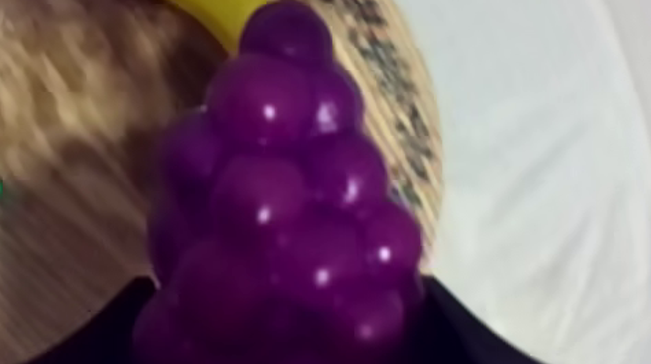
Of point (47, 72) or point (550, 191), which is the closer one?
point (47, 72)

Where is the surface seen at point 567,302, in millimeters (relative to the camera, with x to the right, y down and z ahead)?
(158, 79, 316)

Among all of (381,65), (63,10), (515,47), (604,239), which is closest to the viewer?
(63,10)

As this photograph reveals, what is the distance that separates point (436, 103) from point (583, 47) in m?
0.123

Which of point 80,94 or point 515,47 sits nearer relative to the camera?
point 80,94

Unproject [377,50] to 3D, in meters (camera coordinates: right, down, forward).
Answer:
(0.024, -0.062, 0.245)

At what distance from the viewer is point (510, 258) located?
0.965 feet

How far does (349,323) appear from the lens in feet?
0.302

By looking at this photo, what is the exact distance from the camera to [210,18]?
186mm

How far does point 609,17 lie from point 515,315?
20.5cm

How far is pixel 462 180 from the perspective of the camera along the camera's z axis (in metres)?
0.278

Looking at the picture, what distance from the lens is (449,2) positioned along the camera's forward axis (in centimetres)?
26.7

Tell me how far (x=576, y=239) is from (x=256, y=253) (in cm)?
28.3

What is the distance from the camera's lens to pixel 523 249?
29.8 centimetres

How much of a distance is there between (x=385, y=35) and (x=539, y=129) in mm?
115

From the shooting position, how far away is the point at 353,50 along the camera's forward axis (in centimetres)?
24.1

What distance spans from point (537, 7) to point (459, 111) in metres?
0.089

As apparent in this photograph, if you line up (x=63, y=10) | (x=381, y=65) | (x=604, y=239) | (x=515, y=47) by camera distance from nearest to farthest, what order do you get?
(x=63, y=10) < (x=381, y=65) < (x=515, y=47) < (x=604, y=239)

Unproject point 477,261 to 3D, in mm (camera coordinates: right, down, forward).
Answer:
(84, 44, 286)

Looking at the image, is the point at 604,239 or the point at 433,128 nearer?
the point at 433,128

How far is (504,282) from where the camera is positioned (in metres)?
0.294

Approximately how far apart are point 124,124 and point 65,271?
2.71 inches

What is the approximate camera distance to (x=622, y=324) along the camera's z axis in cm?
34.2
